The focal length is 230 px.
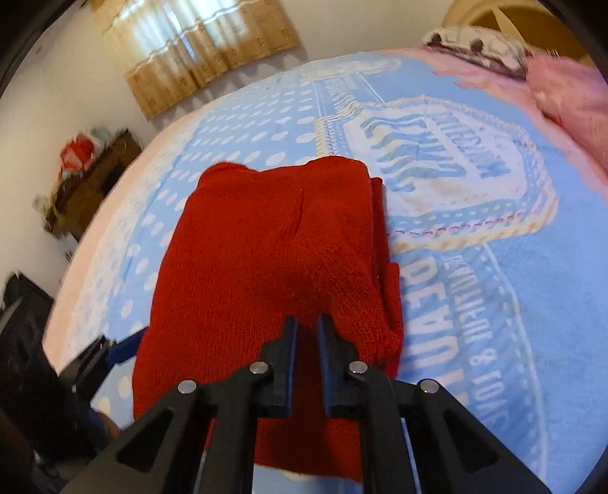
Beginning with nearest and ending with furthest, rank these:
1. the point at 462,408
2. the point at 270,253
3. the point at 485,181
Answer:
the point at 462,408, the point at 270,253, the point at 485,181

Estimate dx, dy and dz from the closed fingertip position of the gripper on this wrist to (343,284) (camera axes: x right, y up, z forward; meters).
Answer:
(0.017, 0.026, -0.016)

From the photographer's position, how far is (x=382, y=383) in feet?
0.214

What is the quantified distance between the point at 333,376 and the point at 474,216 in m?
0.181

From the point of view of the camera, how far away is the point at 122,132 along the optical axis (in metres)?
1.493

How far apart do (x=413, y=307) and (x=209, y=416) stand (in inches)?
5.21

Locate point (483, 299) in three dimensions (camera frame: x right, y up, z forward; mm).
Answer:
(118, -24, 123)

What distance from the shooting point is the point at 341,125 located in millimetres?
308

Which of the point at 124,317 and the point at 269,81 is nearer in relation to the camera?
the point at 124,317

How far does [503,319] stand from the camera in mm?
108

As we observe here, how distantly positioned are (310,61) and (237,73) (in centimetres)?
59.8

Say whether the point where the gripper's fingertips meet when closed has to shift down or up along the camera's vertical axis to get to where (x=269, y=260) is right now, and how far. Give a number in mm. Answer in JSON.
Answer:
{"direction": "up", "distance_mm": 38}

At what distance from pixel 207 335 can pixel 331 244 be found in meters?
0.092

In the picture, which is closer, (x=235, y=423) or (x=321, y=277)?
(x=235, y=423)

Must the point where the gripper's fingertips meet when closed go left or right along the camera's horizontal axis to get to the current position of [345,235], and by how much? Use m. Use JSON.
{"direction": "right", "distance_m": 0.022}

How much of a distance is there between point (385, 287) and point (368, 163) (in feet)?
0.536

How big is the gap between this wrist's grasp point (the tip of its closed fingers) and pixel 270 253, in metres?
0.053

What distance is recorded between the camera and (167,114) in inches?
62.16

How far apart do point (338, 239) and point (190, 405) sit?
0.107m

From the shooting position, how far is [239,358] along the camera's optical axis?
0.121 metres

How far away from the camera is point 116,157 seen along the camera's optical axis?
1.461 metres

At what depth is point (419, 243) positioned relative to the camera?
6.62 inches

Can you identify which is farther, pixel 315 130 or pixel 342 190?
pixel 315 130

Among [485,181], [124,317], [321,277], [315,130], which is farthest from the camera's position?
[315,130]

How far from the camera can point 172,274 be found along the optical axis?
0.164 meters

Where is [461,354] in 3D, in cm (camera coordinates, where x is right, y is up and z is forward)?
(9.2, -5.4, 10.9)

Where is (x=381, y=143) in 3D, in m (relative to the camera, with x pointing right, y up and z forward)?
(0.094, 0.149, 0.255)
